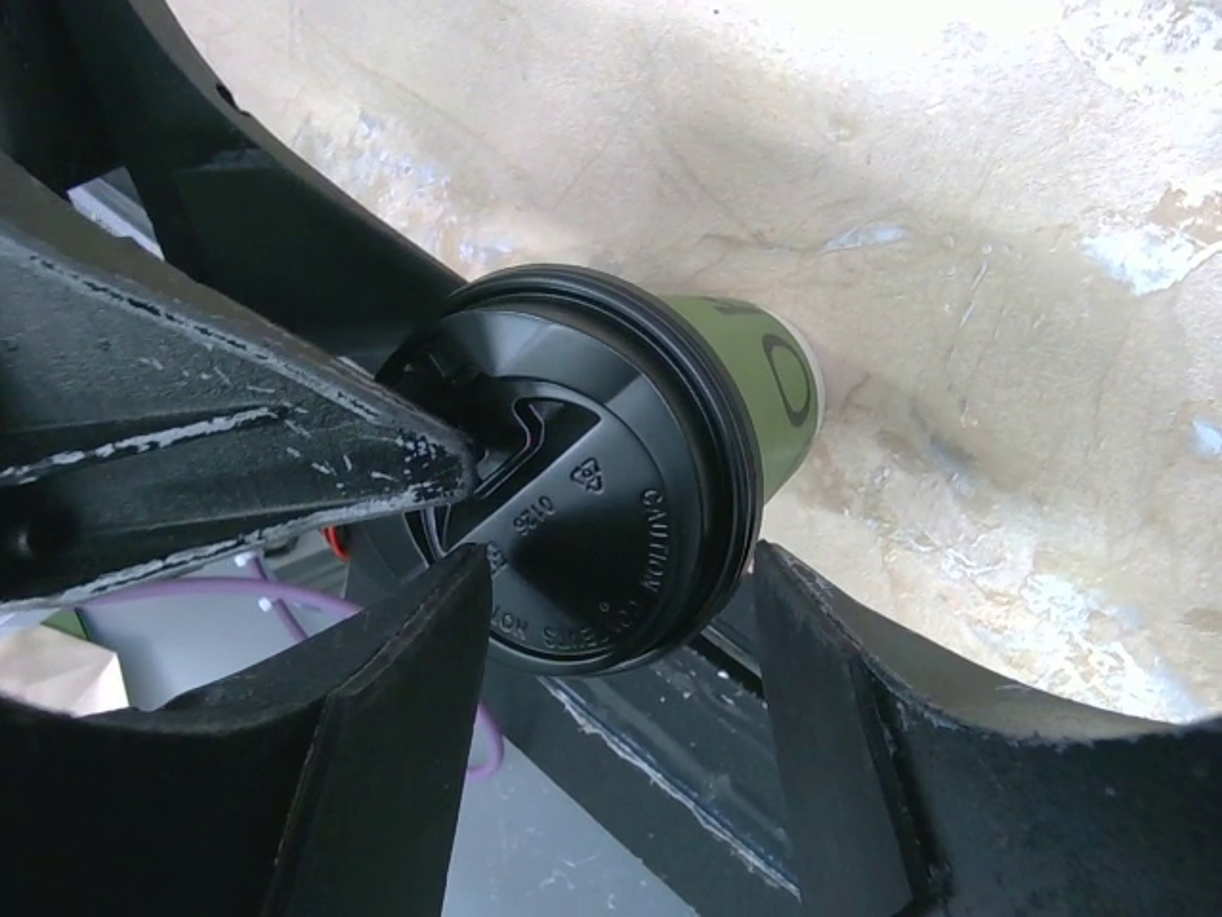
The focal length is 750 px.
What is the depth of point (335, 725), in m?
0.07
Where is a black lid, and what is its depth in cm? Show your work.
Location: (613, 511)
Endpoints: (408, 344), (728, 595)
Size in pixels = sqrt((728 - 408)^2 + (595 - 344)^2) = 407 px
Real size ≈ 8.0 cm
Distance from the camera = focal length * real size / size in pixels = 750 * 8.0 / 407 = 14.7 cm
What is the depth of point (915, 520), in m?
0.23
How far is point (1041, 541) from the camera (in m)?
0.21
